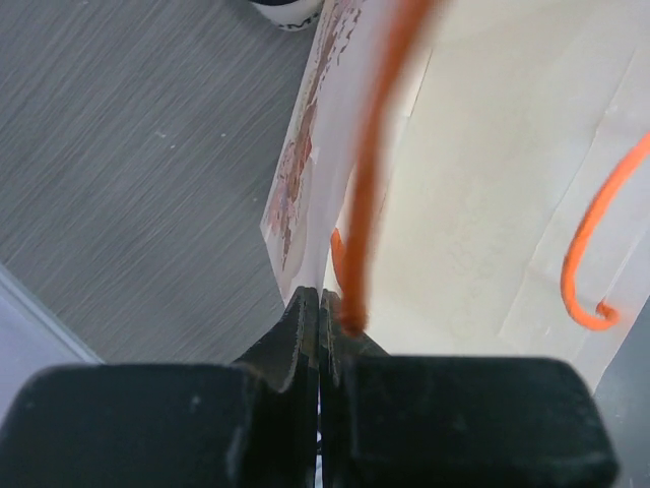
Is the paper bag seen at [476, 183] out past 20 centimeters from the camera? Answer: Yes.
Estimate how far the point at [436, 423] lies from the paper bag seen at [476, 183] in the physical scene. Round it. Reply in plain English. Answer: Just about 41 centimeters.
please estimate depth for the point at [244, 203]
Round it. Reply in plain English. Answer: I'd estimate 42 centimeters.
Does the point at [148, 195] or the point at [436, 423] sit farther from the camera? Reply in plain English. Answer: The point at [148, 195], I'd say.
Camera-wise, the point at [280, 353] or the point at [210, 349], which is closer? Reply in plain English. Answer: The point at [280, 353].
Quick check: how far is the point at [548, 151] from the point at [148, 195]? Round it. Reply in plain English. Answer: About 42 centimeters apart.
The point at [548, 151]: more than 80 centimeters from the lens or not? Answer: No.
